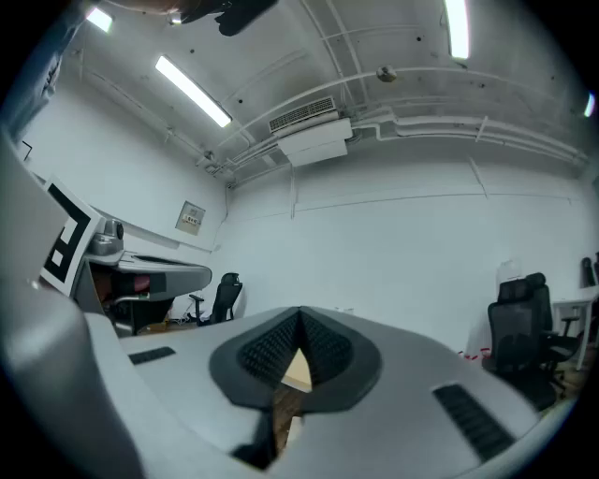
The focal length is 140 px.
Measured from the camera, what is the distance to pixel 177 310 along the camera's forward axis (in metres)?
1.765

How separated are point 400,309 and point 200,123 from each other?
334.2 cm

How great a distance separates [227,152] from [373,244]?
8.723 ft

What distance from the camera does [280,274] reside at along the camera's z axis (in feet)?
5.639

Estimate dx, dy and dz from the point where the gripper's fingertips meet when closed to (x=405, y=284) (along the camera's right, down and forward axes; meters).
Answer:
(0.976, 0.377, 0.986)

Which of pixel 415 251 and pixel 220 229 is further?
pixel 220 229

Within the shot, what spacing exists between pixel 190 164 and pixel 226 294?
91.33 inches

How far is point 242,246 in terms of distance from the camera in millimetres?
2174

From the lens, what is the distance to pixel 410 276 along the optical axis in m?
1.094

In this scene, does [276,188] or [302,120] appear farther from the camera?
[276,188]

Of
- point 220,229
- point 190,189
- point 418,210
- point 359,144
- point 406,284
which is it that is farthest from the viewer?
point 220,229

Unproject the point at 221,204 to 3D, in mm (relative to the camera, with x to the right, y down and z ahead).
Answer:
(-1587, -681, 2583)

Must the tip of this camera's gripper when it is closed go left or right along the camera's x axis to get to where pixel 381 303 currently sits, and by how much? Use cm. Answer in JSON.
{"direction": "right", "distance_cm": 75.9}

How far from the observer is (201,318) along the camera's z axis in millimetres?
1333

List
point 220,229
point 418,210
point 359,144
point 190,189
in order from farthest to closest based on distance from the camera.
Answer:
point 220,229, point 190,189, point 359,144, point 418,210

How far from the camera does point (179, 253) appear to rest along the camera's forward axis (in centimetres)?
191.1

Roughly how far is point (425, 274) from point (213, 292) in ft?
9.806

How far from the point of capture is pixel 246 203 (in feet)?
8.175

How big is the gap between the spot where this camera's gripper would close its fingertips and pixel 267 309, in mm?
1802

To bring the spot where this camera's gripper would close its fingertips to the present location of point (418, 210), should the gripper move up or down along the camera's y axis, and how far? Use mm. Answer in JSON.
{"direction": "up", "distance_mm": 339}

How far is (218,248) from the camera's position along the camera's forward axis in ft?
8.032

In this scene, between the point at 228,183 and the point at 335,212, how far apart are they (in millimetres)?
2329

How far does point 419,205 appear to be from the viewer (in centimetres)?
122.0

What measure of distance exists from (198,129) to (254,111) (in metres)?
0.936

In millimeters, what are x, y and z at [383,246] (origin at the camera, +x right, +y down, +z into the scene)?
(826, 82, 1292)

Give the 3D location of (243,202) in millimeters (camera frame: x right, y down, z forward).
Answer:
(-1078, -682, 2542)

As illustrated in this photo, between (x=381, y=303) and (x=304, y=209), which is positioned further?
(x=304, y=209)
